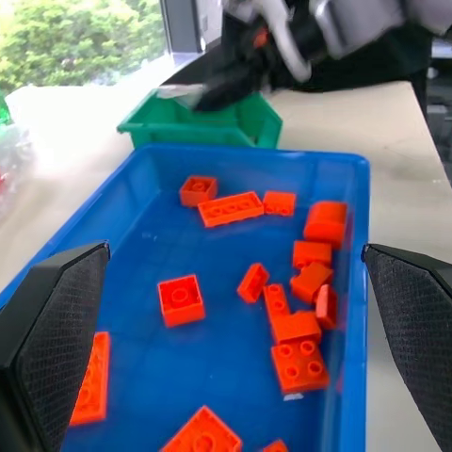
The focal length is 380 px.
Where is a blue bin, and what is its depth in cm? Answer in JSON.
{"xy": [212, 362], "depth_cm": 25.6}
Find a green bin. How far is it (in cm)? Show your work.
Position in the image: (250, 122)
Endpoints: (126, 118), (281, 119)
Size in pixels = √((281 - 126)² + (119 - 118)²) = 155 px
Physical size ≈ 19.0 cm
Depth = focal length · physical size / size in pixels = 380 · 19.0 / 155 = 46.6 cm
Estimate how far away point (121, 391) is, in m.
0.246
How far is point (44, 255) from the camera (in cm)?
27.3
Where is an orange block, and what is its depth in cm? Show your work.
Position in the image: (90, 407)
Endpoints: (86, 423), (110, 342)
Size in pixels = √((110 - 86)² + (423 - 342)²) = 84 px
Physical size ≈ 5.5 cm
Depth = focal length · physical size / size in pixels = 380 · 5.5 / 84 = 24.9 cm
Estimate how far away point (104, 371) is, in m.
0.245
